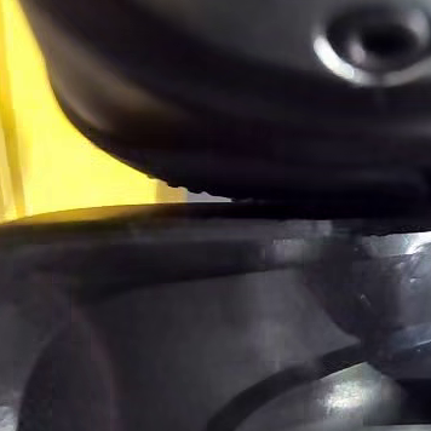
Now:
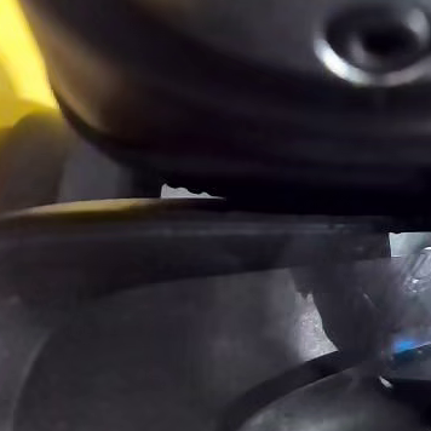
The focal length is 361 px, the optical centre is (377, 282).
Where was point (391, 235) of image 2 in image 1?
moved
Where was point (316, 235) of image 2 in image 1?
moved
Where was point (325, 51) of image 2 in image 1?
moved
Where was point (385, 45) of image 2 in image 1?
on the gripper
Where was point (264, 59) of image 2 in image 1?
on the gripper
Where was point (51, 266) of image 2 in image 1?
on the gripper
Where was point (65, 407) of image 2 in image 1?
moved
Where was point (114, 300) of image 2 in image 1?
on the gripper
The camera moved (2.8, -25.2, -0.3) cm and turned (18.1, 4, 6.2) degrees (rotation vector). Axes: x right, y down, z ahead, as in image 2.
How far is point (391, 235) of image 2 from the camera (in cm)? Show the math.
Match in image 1: it moved, so can't triangulate
Estimated depth ≈ 8.7 cm
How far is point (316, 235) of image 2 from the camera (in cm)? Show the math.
Match in image 1: it moved, so can't triangulate
Estimated depth ≈ 8.2 cm
